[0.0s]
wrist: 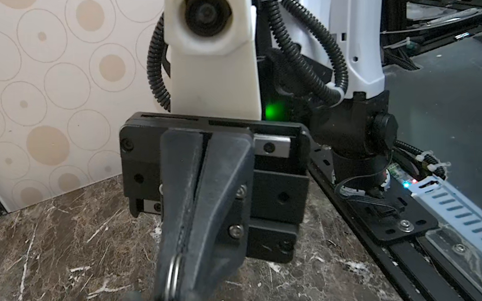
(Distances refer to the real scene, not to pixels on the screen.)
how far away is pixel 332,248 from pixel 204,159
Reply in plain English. Roughly 338mm in a straight line.
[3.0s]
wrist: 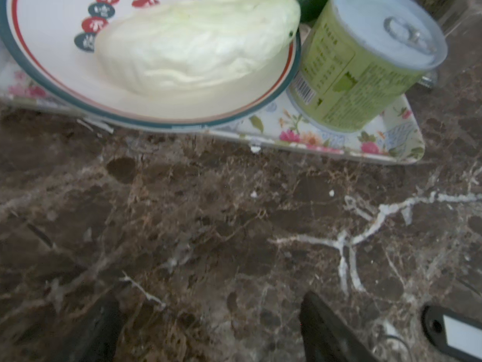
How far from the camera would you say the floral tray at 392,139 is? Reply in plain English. About 216mm.
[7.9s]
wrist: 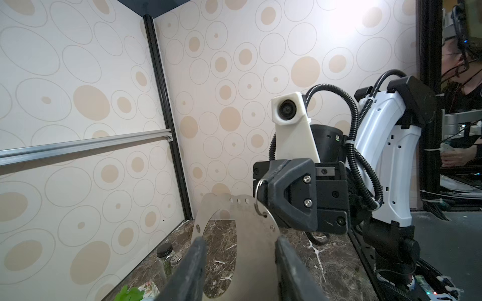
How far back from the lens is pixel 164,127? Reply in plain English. The depth is 843mm.
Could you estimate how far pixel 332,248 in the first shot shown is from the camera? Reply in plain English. Roughly 440mm from the viewpoint.
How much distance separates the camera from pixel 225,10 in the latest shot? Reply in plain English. 698mm from the camera.
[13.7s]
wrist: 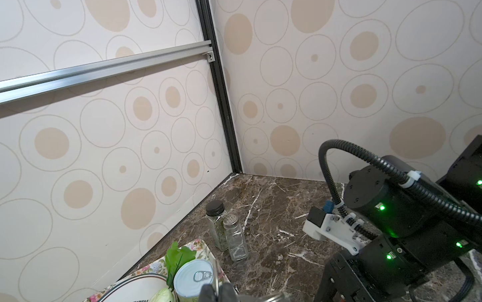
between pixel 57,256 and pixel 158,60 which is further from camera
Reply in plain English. Pixel 158,60 is deeper.
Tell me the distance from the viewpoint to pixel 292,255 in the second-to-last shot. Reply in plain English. 77mm from the camera.
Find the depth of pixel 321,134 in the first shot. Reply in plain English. Around 437mm.
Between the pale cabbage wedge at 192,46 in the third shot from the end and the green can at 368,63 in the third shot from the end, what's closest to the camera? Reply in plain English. The pale cabbage wedge is closest.
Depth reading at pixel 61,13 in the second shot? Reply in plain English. 152mm.
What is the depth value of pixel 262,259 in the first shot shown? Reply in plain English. Approximately 181mm.
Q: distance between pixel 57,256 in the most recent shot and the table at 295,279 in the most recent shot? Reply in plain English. They're about 480mm apart.
